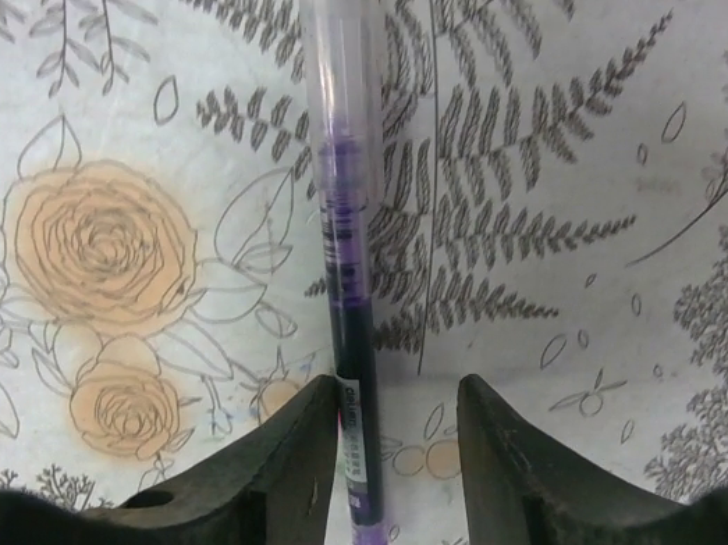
Prompt: How far forward of the tool tip is the purple pen, along the tool axis (inches)? Answer in a sentence.
Response: Measured along the approach axis, the fingertips are short of the purple pen by 1.5 inches.

Prompt: Please say if the purple pen is on the left or right of the tool. Answer in a sentence.
Response: The side of the gripper that the purple pen is on is the left.

